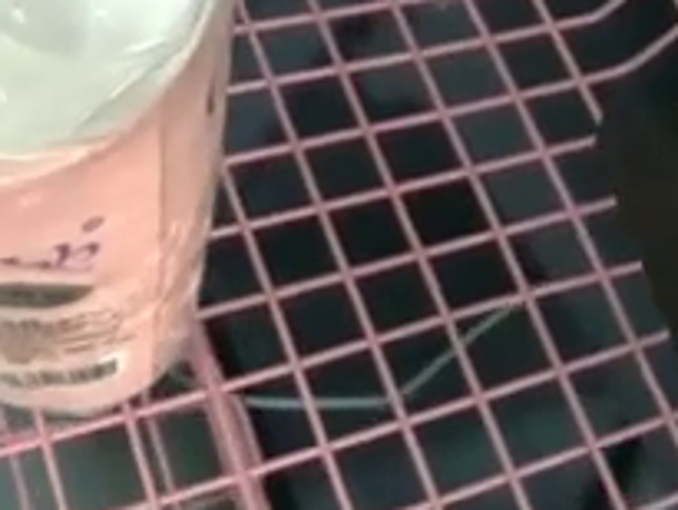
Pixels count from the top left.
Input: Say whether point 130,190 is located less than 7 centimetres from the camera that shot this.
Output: no
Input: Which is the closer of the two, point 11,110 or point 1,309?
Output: point 11,110
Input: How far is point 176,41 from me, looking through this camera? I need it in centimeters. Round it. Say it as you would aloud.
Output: fourteen centimetres
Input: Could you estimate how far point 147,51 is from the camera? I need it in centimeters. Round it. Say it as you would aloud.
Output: fourteen centimetres
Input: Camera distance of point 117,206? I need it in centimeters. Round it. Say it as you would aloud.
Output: sixteen centimetres
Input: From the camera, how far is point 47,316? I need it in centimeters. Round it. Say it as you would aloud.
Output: twenty centimetres
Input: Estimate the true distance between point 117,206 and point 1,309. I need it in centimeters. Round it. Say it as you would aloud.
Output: four centimetres
